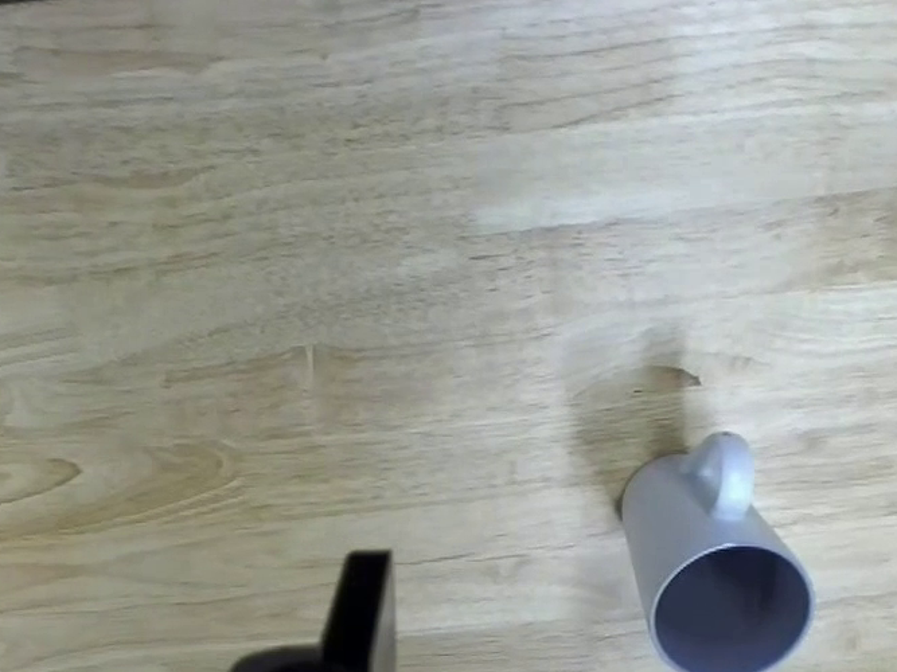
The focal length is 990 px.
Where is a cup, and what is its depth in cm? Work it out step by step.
Pixel: (670, 514)
Endpoints: (640, 596), (776, 536)
Span in pixels = sqrt((776 - 640)^2 + (596 - 536)^2) = 149 px
Real span ≈ 7.4 cm
Distance from the camera = focal length * real span / span in pixels = 990 * 7.4 / 149 = 49.2 cm
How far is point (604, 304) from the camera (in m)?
0.560
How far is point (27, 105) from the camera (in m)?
0.505
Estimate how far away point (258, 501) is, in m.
0.604
